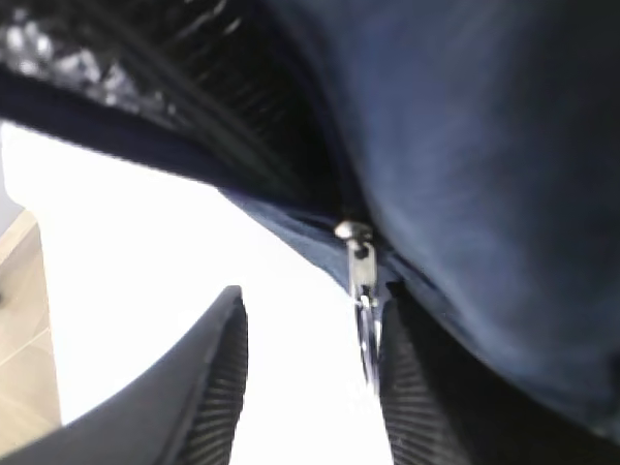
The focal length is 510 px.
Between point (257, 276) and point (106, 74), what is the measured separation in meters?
0.17

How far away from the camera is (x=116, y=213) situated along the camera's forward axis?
1.035 feet

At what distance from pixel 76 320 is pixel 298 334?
14.3 centimetres

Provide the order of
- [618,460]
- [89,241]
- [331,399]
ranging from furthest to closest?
1. [89,241]
2. [331,399]
3. [618,460]

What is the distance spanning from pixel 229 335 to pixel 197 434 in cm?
2.5

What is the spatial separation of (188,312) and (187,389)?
18.1 cm

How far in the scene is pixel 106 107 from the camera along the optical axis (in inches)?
3.28

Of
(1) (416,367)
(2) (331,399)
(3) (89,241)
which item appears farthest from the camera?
(3) (89,241)

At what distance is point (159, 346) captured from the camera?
25.2 centimetres

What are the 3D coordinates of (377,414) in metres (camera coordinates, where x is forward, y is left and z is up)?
(0.189, -0.025, -0.067)

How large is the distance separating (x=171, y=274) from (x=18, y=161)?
0.729 ft

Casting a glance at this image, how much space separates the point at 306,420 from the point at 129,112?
150 mm

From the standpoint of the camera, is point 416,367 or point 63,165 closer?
point 416,367

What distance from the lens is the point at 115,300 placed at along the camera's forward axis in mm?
282

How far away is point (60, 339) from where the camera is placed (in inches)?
11.32

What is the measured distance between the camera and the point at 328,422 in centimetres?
19.6

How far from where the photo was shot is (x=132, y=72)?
8.4cm

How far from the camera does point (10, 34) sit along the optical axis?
71 mm

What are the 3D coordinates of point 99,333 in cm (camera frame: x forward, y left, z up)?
(27.6, 11.2, -5.3)

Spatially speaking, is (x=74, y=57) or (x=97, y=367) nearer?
(x=74, y=57)

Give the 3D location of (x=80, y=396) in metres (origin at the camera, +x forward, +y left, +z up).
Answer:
(0.261, 0.115, -0.082)

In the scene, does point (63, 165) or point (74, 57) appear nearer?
point (74, 57)

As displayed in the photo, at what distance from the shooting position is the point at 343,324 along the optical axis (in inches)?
8.31
